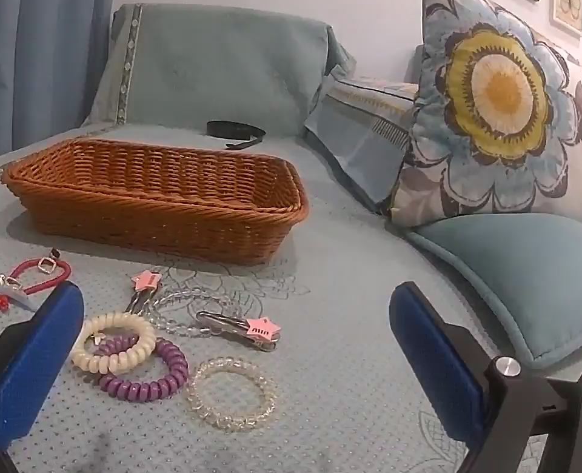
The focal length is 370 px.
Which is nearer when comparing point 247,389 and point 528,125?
point 247,389

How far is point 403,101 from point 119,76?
962 millimetres

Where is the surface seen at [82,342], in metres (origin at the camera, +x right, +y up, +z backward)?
(-0.123, -0.069, -0.196)

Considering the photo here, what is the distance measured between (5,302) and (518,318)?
42.1cm

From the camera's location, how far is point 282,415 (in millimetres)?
193

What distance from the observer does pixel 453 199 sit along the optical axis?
451 millimetres

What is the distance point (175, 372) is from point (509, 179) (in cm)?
44.9

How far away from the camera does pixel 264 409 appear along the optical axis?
19.2 centimetres

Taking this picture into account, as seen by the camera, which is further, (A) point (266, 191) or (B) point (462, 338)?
(A) point (266, 191)

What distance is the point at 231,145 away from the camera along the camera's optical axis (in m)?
0.902

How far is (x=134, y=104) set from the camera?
1120mm

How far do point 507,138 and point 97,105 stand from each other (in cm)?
120.3

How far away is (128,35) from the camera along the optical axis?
107.9 cm

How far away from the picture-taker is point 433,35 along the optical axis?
1.427 ft

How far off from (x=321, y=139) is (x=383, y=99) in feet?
1.088

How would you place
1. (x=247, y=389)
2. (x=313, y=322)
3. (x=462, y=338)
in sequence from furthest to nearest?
(x=313, y=322)
(x=247, y=389)
(x=462, y=338)

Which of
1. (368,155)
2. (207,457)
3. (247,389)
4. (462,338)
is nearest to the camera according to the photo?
(462,338)

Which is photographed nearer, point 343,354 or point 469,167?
point 343,354

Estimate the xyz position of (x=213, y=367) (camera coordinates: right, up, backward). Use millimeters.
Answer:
(-44, -81, -215)

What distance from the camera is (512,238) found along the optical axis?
36.8 centimetres

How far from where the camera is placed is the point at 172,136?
0.960 m

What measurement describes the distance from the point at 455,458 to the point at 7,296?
0.316m

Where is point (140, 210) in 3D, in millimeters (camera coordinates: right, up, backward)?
(-118, 19, -278)
